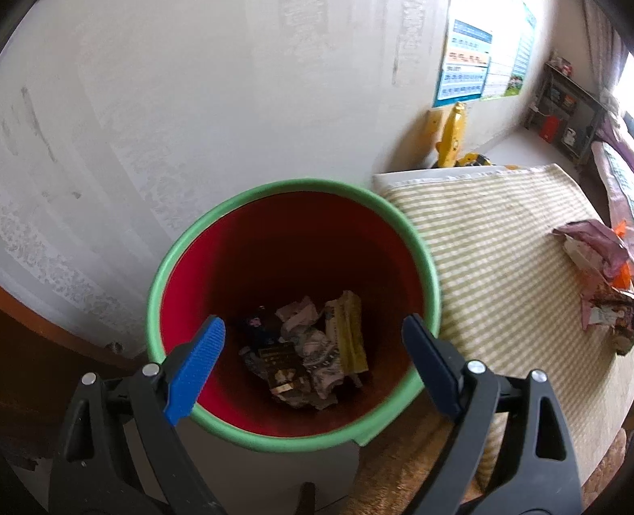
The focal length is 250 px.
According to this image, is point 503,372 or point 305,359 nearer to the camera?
point 503,372

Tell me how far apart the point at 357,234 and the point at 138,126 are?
299 mm

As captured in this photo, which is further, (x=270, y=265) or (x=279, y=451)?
(x=270, y=265)

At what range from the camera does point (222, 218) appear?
0.24m

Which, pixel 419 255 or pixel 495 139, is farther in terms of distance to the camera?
pixel 495 139

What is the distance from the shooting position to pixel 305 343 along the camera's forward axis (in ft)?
1.10

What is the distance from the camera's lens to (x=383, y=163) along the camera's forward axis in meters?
0.60

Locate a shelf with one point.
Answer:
[567, 109]

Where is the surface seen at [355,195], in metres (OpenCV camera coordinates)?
(0.036, -0.058, 0.228)

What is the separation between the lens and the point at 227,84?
250 mm

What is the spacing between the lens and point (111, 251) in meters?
0.30

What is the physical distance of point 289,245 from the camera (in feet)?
1.00

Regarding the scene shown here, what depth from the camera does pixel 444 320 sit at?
196mm

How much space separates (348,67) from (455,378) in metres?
0.45

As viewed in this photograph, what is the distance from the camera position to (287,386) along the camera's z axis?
0.28 m

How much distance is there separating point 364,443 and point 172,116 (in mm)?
392

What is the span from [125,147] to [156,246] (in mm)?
186

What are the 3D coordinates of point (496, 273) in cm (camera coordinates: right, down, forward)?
(19.3, 1.8, 21.5)
